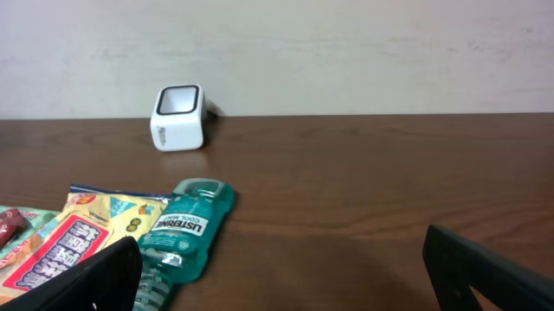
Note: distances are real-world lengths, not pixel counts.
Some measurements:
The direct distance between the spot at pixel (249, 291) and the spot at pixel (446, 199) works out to 27 centimeters.
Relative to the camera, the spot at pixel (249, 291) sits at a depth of 27 centimeters.
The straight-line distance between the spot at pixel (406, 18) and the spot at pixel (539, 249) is 40 centimeters.
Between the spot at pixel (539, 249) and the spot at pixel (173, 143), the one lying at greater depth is the spot at pixel (173, 143).
